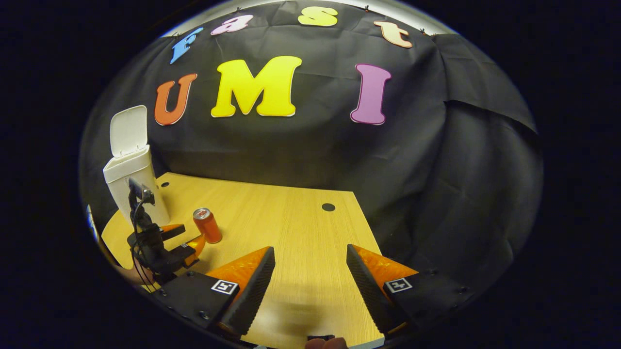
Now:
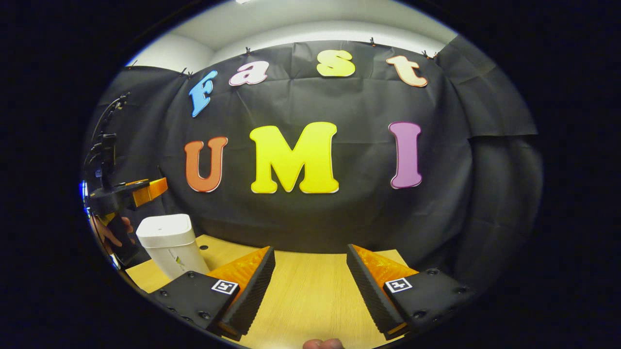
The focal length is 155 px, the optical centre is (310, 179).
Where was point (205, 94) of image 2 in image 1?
[187, 44]
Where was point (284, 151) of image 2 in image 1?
[246, 79]
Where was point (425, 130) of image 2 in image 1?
[395, 78]
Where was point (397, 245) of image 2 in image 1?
[354, 187]
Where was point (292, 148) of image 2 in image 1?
[254, 76]
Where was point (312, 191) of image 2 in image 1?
[268, 114]
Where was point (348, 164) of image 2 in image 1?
[307, 92]
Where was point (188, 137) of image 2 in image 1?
[162, 81]
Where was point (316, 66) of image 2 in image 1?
[298, 16]
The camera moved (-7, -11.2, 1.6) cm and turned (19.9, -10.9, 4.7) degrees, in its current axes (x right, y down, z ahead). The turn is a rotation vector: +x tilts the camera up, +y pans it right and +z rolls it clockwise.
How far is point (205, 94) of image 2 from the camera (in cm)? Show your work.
Same point in image 1: (187, 44)
Lens distortion: too large to triangulate
Depth by eye ≈ 62.7 cm
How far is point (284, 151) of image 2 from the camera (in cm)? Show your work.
Same point in image 1: (246, 79)
Lens distortion: too large to triangulate
Depth by eye ≈ 59.5 cm
